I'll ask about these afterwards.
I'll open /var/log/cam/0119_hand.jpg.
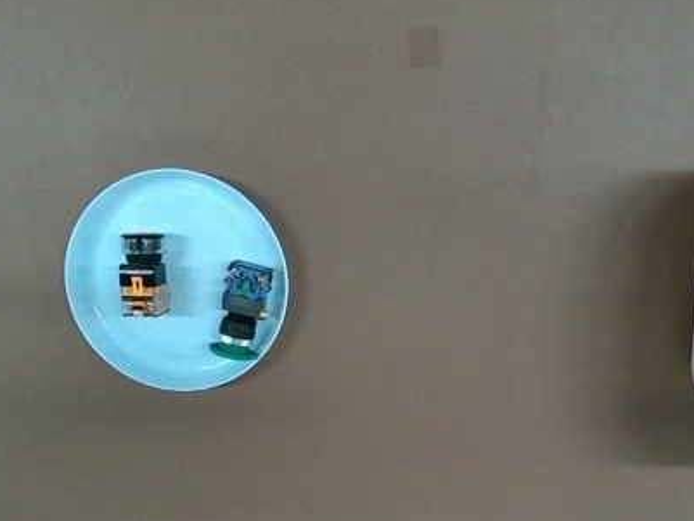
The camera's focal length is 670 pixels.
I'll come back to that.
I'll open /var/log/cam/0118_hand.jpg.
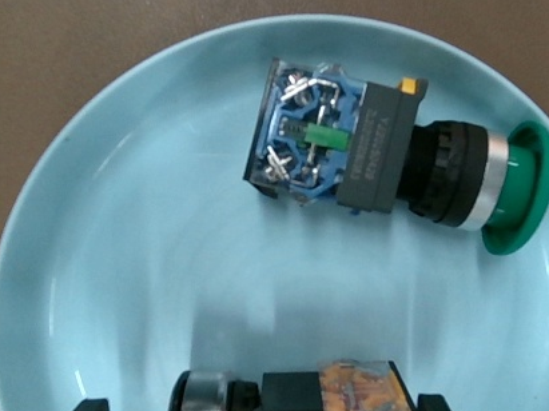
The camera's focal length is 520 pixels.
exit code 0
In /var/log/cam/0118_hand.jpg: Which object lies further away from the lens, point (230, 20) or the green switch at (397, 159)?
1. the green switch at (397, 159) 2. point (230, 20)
2. point (230, 20)
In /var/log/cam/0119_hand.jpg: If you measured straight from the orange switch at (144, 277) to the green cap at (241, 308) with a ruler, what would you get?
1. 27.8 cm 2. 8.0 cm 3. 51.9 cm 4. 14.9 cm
2. 8.0 cm
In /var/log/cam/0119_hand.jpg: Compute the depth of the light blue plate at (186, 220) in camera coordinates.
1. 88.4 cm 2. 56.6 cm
2. 56.6 cm
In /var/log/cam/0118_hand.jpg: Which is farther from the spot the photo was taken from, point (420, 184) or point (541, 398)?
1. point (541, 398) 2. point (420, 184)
1. point (541, 398)
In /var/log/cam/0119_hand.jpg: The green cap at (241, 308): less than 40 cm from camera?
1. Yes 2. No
2. No
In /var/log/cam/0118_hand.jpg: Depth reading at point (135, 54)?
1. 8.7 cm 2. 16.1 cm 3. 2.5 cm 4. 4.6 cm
2. 16.1 cm
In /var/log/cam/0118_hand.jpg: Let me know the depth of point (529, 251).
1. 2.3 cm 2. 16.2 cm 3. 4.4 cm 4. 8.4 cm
2. 16.2 cm
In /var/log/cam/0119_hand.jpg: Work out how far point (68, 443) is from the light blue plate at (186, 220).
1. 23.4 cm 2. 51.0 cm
1. 23.4 cm
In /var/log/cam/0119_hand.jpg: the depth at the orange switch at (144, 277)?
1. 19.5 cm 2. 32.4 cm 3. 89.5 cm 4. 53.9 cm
4. 53.9 cm
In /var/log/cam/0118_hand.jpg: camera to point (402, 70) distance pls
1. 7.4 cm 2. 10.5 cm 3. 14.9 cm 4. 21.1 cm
3. 14.9 cm
